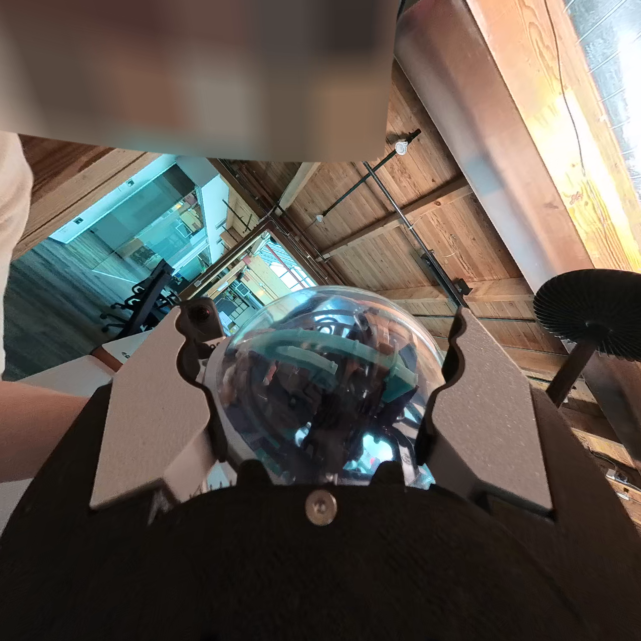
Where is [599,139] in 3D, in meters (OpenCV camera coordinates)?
(1.384, -0.900, 1.336)

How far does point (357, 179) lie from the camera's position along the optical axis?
11.607 ft

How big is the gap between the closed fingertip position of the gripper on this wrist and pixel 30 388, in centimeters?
34.3

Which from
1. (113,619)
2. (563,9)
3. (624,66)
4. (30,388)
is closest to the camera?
(113,619)

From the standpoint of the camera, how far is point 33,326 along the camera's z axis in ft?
6.81

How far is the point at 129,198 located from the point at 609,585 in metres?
6.39

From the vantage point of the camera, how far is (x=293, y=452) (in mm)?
122

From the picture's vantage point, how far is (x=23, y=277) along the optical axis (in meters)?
2.56

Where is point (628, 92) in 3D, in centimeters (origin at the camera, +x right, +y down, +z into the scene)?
(116.6, -86.3, 102.0)

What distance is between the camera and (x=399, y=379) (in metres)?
0.13

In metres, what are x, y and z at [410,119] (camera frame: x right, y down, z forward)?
(0.830, -1.862, 2.490)

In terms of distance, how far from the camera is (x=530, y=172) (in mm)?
1625

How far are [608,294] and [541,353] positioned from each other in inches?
130.36

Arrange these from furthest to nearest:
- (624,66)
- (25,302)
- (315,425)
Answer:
(25,302) > (624,66) > (315,425)

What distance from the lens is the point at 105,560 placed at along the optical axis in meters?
0.05

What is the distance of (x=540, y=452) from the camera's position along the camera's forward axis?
0.06m

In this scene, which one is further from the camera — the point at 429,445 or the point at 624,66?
the point at 624,66

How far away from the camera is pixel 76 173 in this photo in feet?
2.18

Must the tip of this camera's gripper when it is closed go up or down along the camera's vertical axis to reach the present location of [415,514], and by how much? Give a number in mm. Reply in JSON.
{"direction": "down", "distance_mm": 50}

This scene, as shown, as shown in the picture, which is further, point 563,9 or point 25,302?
point 25,302

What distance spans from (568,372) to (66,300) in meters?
4.08

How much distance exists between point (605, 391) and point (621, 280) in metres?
2.36

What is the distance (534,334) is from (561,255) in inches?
74.03

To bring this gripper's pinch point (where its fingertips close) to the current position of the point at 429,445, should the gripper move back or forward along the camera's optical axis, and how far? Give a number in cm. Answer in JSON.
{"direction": "back", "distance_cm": 8.2}

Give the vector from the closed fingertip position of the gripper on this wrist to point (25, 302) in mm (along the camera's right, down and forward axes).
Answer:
(-2472, -138, 2098)

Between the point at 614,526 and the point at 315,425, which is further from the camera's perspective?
the point at 315,425
